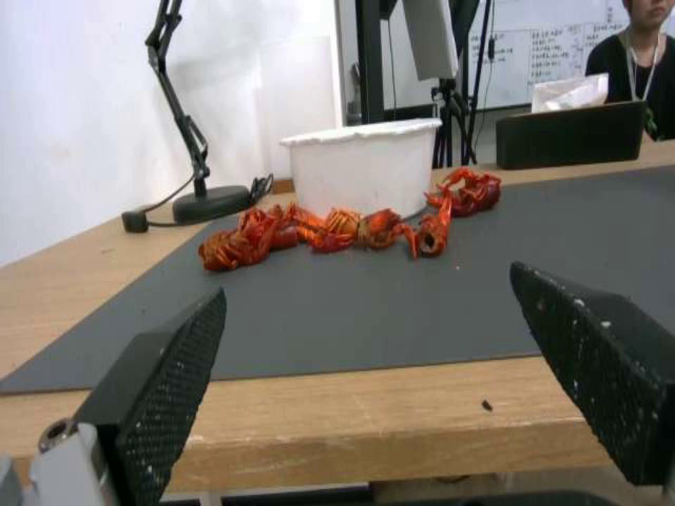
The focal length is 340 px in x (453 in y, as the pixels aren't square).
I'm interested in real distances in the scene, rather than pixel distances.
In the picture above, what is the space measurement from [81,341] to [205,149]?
1.373 feet

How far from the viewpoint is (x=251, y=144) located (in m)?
0.773

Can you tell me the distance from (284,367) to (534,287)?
0.147 meters

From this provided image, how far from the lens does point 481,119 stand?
2.499 m

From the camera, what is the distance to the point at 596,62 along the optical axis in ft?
5.571

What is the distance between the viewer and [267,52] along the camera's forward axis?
27.20 inches

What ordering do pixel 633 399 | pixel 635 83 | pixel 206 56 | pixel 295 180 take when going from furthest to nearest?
pixel 635 83 > pixel 206 56 > pixel 295 180 > pixel 633 399

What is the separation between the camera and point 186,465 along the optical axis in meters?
0.169

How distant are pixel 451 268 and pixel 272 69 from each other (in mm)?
536

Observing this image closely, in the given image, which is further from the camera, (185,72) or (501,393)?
(185,72)

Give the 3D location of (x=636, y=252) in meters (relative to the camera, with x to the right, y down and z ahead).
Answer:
(0.253, -0.003, 0.287)

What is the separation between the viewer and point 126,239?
551 mm

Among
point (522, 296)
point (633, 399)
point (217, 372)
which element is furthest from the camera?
point (217, 372)

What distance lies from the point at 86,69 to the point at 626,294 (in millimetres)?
959

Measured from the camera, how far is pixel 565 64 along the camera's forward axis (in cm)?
232.0

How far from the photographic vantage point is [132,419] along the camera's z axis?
7.1cm

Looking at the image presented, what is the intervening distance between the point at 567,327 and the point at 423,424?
0.087m

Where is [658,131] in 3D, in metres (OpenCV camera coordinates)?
(1.550, -0.456, 1.640)

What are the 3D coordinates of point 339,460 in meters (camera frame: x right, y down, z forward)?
(0.002, 0.073, 0.164)

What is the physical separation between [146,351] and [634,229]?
0.421 metres

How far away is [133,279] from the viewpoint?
1.252ft

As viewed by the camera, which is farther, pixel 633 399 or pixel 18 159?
pixel 18 159

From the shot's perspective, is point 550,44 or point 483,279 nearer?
point 483,279
